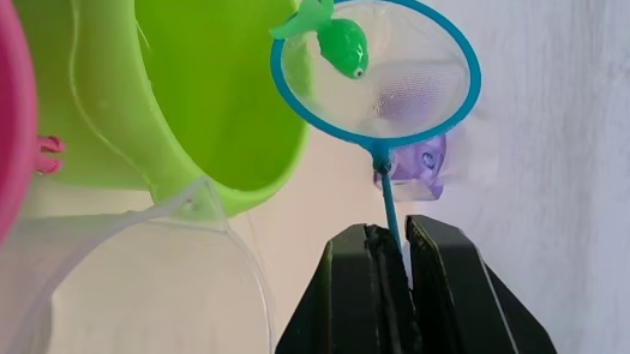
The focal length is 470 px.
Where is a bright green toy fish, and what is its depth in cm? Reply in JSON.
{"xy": [341, 37], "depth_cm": 18.0}
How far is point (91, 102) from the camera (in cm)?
14.8
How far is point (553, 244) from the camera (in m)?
0.728
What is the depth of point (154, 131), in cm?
15.0
